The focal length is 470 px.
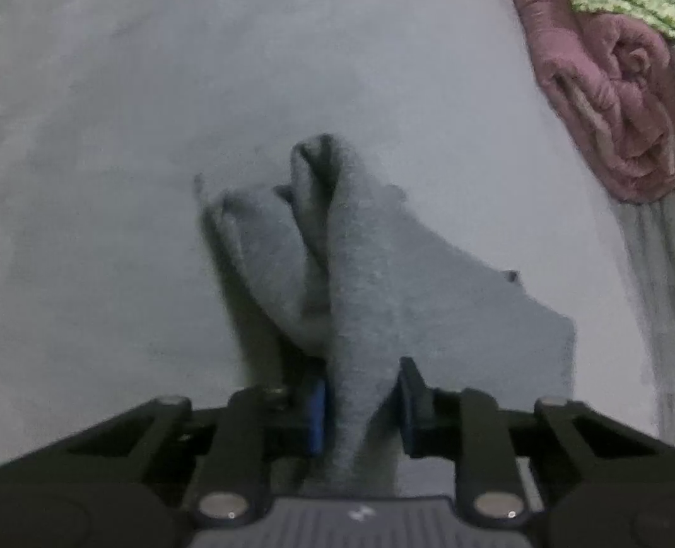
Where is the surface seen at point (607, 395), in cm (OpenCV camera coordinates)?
(33.2, 15.4, 50.1)

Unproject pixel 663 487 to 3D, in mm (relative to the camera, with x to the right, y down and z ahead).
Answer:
(52, 35, 56)

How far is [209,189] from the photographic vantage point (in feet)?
0.57

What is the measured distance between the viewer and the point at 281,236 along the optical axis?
171 millimetres

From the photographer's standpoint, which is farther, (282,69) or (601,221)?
(601,221)

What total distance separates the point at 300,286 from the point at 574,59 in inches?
34.45

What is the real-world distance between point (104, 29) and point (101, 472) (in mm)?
162

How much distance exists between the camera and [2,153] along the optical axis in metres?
0.11

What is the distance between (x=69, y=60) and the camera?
137 mm

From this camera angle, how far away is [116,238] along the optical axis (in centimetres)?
13.8

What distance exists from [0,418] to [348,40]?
0.29 meters

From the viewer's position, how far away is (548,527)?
0.05 m

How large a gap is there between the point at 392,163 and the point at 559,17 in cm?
85.8

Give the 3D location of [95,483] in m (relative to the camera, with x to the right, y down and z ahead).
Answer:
(-0.039, 0.034, 0.063)

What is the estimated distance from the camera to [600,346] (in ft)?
1.74

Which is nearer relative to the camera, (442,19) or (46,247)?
(46,247)

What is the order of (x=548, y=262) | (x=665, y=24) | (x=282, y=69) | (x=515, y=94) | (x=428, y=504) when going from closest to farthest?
(x=428, y=504)
(x=282, y=69)
(x=548, y=262)
(x=515, y=94)
(x=665, y=24)

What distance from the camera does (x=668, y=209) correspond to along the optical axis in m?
0.94

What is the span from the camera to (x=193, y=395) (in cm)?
14.3

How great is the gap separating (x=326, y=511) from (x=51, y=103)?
147 mm

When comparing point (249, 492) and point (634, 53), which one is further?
point (634, 53)

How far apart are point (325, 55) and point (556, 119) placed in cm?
72.9

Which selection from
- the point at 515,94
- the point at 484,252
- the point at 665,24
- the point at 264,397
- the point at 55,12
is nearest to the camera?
the point at 264,397
